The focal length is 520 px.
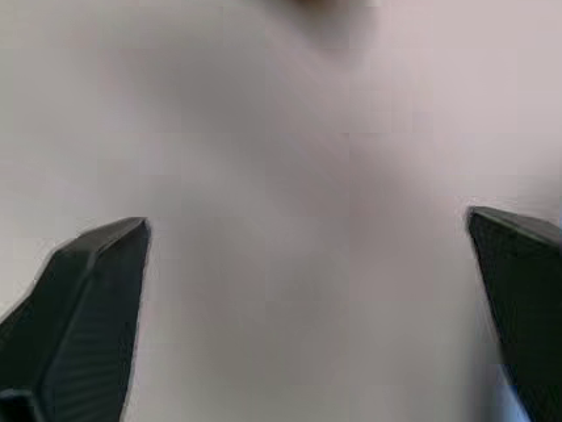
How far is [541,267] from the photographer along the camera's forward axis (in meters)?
0.077

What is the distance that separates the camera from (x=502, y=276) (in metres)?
0.090

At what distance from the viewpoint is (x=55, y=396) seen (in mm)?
59

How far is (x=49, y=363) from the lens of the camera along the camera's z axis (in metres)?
0.059

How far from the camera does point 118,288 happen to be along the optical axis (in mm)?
80

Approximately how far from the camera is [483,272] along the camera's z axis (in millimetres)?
98

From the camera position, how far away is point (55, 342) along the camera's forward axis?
6.0 cm

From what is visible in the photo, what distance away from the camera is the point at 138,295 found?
91 mm
